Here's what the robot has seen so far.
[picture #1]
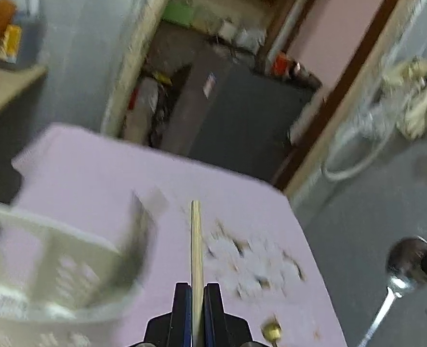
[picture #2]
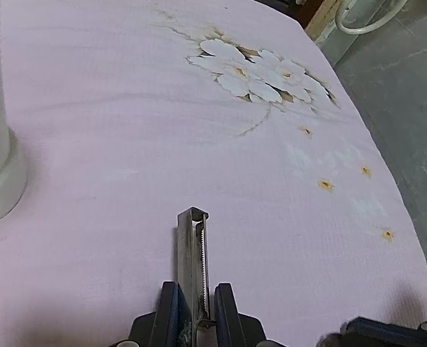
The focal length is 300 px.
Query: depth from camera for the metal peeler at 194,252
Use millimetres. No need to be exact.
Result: ~125 millimetres
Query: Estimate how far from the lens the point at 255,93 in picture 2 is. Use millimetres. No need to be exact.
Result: ~263 millimetres
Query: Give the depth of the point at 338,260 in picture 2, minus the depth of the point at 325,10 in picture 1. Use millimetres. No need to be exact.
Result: -1314 millimetres
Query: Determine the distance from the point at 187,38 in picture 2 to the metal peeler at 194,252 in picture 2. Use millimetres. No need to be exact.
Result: ~233 millimetres
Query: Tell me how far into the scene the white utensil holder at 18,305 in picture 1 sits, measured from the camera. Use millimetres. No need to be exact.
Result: ~203 millimetres
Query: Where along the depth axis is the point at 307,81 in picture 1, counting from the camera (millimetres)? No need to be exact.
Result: ~1332 millimetres
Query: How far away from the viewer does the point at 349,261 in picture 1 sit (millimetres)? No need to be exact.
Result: ~898 millimetres
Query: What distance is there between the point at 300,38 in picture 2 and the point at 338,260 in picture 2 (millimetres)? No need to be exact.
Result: ~359 millimetres
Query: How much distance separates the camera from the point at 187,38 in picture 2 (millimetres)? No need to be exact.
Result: ~281 millimetres
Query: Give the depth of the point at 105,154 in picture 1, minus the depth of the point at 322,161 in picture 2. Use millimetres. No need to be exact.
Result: 230 millimetres
